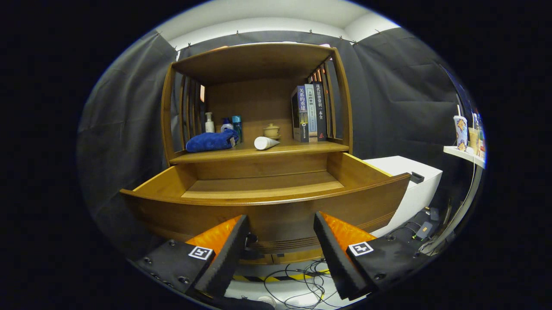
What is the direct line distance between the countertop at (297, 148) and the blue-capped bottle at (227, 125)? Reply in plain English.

The distance of the countertop at (297, 148) from the blue-capped bottle at (227, 125) is about 16.1 inches.

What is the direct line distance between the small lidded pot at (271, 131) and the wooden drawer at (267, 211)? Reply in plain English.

The distance of the small lidded pot at (271, 131) from the wooden drawer at (267, 211) is about 20.4 inches.

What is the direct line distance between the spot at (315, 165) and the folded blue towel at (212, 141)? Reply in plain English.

The distance of the spot at (315, 165) from the folded blue towel at (212, 141) is about 14.9 inches.

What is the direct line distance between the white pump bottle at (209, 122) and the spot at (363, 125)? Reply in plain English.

The distance of the white pump bottle at (209, 122) from the spot at (363, 125) is about 41.5 inches.

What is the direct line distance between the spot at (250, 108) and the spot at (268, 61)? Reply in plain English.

The distance of the spot at (250, 108) from the spot at (268, 61) is about 11.9 inches.

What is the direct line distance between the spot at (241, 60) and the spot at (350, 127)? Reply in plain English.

The distance of the spot at (241, 60) from the spot at (350, 127) is about 18.5 inches.

